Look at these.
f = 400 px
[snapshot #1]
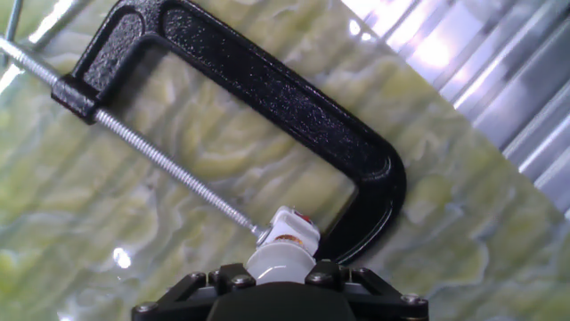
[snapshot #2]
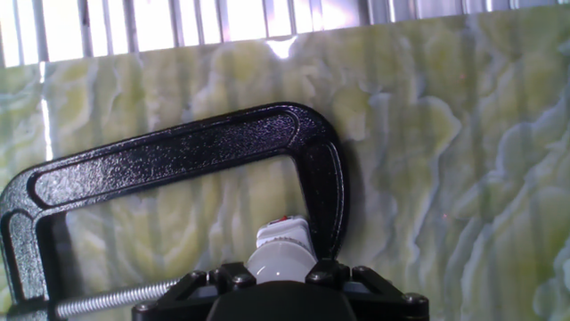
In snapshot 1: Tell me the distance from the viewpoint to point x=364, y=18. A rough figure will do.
approx. 14 inches
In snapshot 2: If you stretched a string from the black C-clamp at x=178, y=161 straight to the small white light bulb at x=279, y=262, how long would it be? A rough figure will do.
approx. 6 inches
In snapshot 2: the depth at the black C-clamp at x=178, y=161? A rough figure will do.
approx. 13 inches
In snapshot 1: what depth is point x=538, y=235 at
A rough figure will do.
approx. 14 inches
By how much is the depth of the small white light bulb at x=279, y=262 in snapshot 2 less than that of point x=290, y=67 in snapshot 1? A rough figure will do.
5 inches
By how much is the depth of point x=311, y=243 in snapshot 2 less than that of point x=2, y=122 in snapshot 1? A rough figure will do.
2 inches
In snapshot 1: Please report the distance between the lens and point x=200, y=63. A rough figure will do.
approx. 13 inches
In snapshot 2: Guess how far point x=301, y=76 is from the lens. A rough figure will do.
approx. 13 inches
